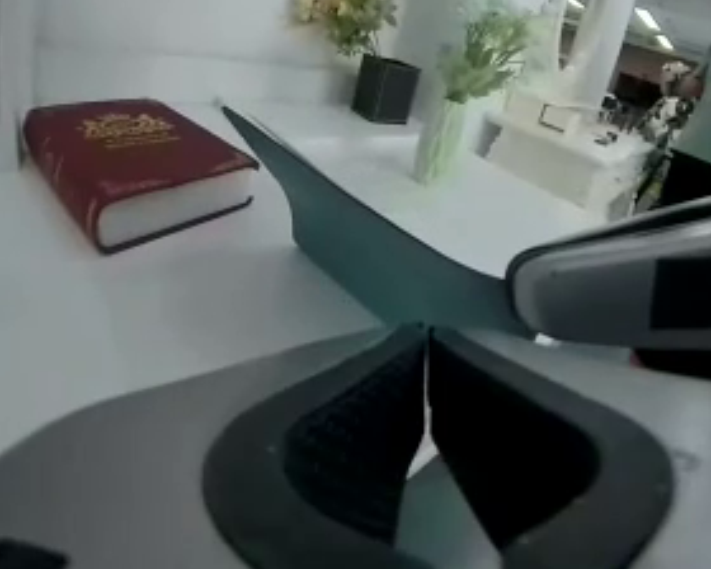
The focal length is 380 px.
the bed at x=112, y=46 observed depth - Not in view
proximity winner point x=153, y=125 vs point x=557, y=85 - Point x=153, y=125
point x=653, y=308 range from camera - 8.7 cm
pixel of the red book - x=135, y=168
